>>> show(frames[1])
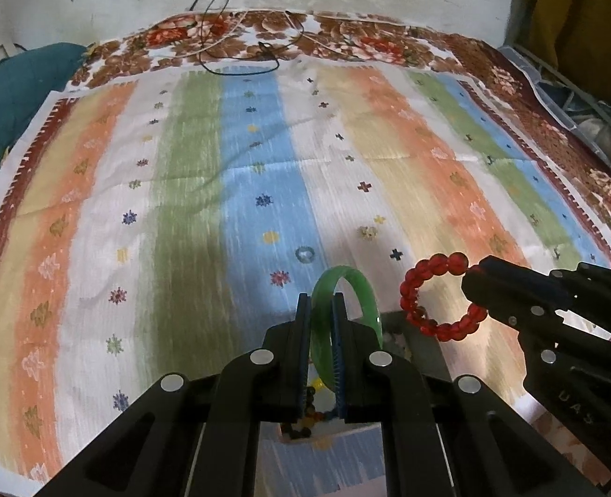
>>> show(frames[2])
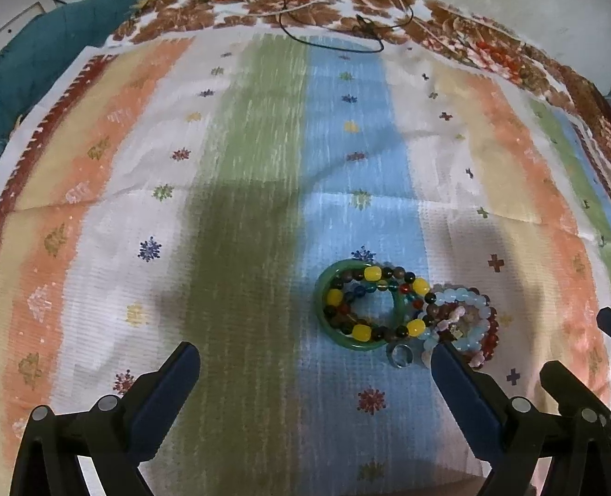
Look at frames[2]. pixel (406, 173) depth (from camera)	285 mm.
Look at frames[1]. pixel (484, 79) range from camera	776 mm.
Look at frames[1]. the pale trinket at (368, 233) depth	359 mm.
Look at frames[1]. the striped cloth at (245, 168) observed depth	405 mm.
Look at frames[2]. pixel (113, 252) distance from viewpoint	220 mm.
